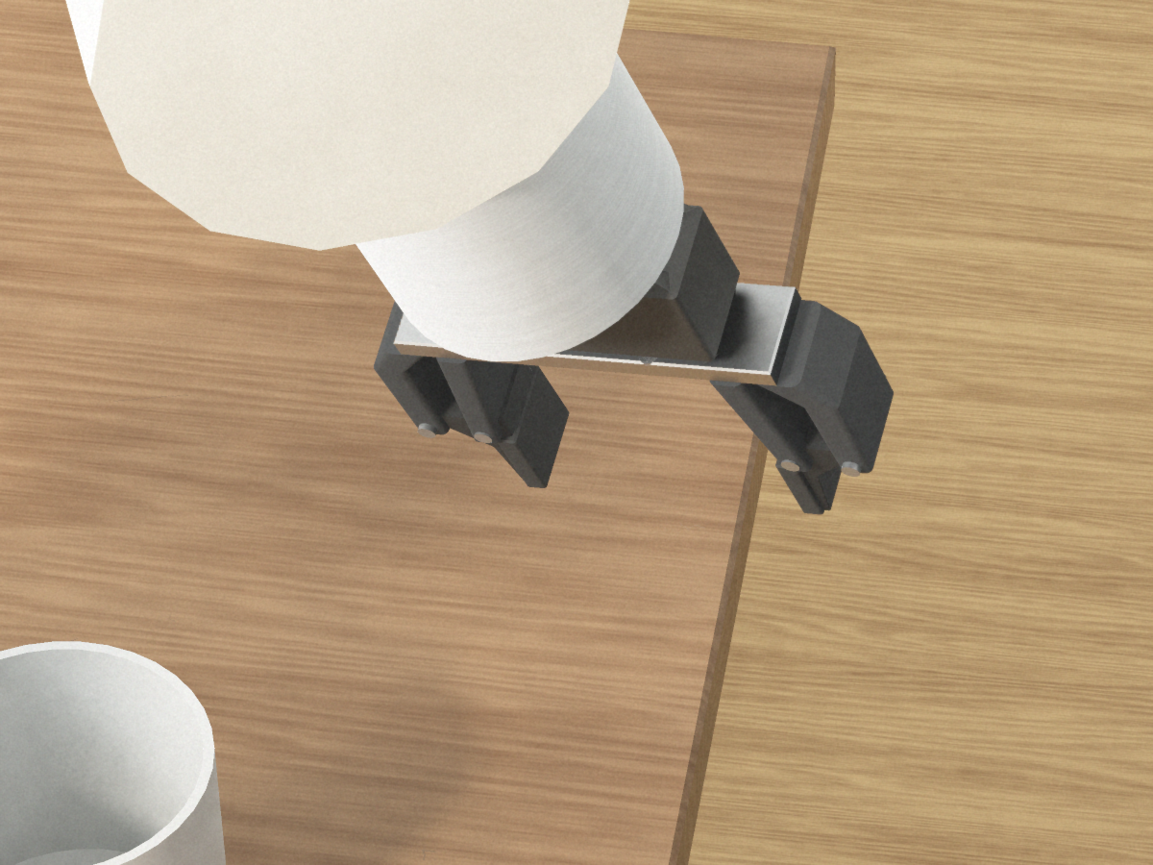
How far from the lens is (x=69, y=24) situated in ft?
5.748

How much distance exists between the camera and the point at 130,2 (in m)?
0.952

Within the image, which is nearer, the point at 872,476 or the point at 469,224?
the point at 469,224

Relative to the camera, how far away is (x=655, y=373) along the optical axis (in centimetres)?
115.0

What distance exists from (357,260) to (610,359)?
51.7 cm

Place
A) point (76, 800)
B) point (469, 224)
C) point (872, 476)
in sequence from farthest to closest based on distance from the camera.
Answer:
point (872, 476)
point (76, 800)
point (469, 224)

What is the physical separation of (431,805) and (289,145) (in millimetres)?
527

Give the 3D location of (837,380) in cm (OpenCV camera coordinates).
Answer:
(5.9, -1.2, 114.4)

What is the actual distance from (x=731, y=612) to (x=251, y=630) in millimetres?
149

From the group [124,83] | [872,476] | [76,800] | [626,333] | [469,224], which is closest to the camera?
[124,83]

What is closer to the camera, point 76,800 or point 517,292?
point 517,292

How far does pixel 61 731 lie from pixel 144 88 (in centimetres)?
49.6

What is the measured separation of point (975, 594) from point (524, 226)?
171.9 cm

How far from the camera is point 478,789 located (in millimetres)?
1489

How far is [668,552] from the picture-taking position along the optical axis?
1.559m

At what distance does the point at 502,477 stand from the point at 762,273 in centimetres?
12.6

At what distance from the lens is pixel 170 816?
4.743 ft

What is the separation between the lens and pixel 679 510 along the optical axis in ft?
5.159

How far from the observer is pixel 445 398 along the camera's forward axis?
1208 millimetres

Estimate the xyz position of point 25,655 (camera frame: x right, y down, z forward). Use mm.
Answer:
(-154, 62, 1412)

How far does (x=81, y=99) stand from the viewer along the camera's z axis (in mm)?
1722

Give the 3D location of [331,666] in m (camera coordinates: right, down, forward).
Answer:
(-0.074, 0.071, 1.527)

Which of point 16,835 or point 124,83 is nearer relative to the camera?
point 124,83
